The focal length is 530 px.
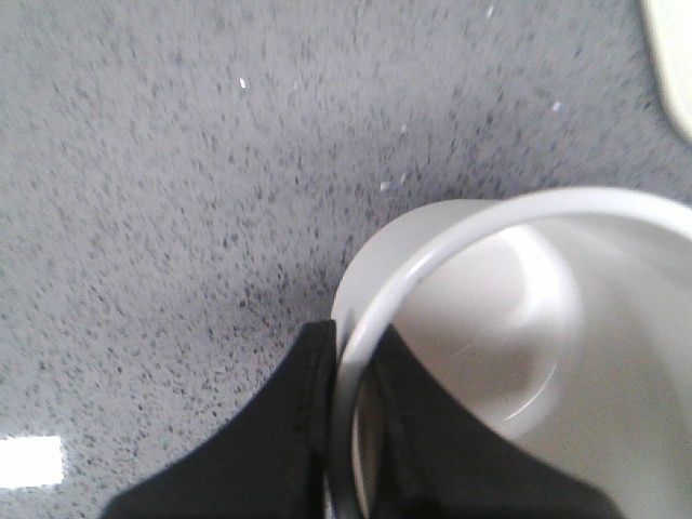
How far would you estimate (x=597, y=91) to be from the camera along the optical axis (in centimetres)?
22.7

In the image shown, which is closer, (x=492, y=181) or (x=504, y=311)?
(x=504, y=311)

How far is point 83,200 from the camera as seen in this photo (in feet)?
0.83

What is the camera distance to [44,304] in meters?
0.25

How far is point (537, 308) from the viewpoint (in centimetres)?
18.8

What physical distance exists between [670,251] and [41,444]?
0.26 metres

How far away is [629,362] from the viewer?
159mm

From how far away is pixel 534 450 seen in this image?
177 mm

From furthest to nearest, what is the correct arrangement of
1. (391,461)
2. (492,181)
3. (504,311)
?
(492,181), (504,311), (391,461)

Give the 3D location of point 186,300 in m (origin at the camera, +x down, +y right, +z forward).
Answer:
(0.029, -0.072, 0.240)

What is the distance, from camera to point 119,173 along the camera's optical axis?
25.1 centimetres

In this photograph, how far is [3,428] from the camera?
24.5 cm

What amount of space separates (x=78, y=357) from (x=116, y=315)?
0.03 meters

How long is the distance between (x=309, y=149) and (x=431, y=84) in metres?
0.06

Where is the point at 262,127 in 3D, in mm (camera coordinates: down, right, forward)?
(-50, -39, 245)

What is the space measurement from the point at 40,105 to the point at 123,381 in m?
0.14

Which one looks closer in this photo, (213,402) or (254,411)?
(254,411)

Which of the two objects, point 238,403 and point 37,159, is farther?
point 37,159

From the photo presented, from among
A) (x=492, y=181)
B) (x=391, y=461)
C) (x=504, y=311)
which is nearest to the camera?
(x=391, y=461)

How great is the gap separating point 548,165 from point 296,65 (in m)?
0.12

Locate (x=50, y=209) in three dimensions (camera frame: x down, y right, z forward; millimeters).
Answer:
(-12, -141, 254)

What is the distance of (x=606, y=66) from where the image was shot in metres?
0.23

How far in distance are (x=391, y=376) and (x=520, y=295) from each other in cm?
11.0
